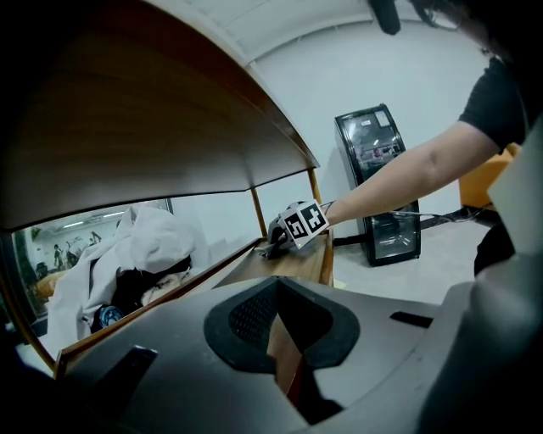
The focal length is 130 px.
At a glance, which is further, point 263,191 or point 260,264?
point 263,191

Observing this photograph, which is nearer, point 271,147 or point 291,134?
point 291,134

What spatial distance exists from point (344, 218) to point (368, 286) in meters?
0.64

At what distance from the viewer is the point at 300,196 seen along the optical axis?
1149 millimetres

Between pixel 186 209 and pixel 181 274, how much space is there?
259mm

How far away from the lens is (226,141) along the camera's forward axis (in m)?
0.11

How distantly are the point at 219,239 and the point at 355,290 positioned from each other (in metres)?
0.78

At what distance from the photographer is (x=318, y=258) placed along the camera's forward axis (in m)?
0.27

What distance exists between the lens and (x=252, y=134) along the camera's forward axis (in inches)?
4.44

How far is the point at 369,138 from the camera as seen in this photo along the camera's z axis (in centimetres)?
63.0

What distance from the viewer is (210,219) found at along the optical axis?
501 mm

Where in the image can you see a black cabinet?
[394,236]

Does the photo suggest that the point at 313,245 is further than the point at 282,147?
Yes

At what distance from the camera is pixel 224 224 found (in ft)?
1.82

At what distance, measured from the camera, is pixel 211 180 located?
0.776 ft

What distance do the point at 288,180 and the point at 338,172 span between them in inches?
18.63

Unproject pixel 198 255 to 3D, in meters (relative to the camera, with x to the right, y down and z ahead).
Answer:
(-0.291, 0.155, 0.445)

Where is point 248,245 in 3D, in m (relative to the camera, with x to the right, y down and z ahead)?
(-0.094, 0.109, 0.458)
